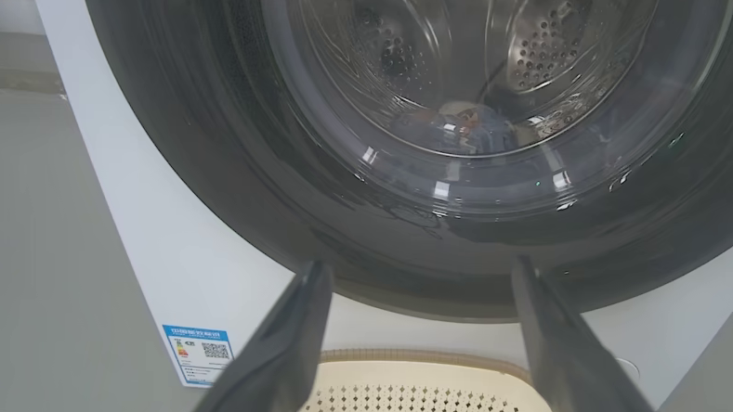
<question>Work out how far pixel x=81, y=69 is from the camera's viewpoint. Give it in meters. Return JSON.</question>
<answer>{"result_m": 0.327}</answer>
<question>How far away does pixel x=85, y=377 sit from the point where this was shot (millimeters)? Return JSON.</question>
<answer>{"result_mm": 582}</answer>
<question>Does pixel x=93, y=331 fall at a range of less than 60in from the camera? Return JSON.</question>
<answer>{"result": true}</answer>
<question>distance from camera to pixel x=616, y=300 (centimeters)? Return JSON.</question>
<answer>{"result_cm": 34.0}</answer>
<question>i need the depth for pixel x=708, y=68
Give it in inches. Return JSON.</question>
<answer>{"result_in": 9.9}</answer>
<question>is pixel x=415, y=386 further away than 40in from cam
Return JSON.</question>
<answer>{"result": false}</answer>
